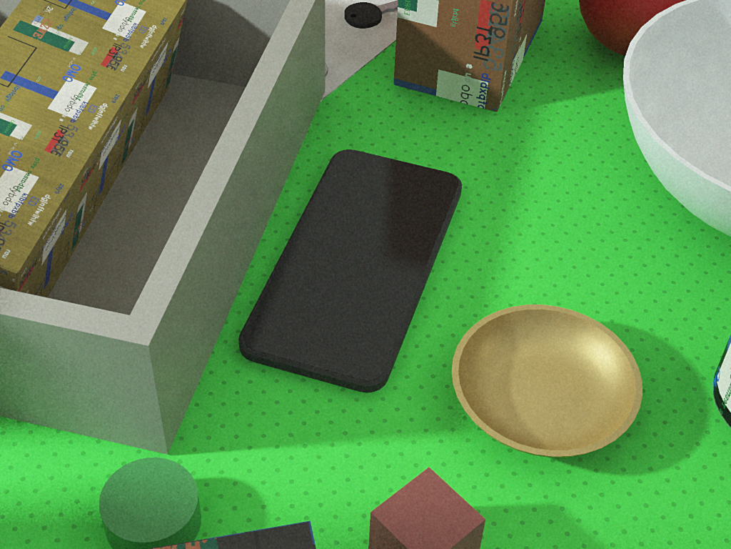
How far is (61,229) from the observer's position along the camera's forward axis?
20.98 inches

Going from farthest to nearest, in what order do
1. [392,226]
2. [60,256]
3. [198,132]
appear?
[198,132], [392,226], [60,256]

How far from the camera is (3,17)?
68.1cm

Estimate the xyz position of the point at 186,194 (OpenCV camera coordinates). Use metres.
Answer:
(-0.094, -0.042, 0.613)

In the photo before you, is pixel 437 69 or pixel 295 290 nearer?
pixel 295 290

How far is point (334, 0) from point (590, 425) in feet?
1.14

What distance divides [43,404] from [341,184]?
19.9 centimetres

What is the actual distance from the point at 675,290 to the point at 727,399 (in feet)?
0.27

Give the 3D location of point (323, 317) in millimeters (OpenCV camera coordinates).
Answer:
(-20, 20, 553)

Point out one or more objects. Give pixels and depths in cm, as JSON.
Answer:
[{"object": "cap", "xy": [150, 505], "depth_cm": 47.0}, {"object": "bowl", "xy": [547, 380], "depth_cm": 53.6}]

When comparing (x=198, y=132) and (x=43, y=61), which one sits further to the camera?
(x=198, y=132)

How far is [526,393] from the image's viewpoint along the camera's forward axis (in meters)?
0.53

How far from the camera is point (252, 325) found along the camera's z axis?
0.55 m

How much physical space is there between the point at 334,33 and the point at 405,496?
34.9 centimetres

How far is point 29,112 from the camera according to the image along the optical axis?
0.54 metres

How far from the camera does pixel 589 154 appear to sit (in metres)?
0.65

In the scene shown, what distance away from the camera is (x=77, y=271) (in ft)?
1.88

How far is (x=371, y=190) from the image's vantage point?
24.11 inches
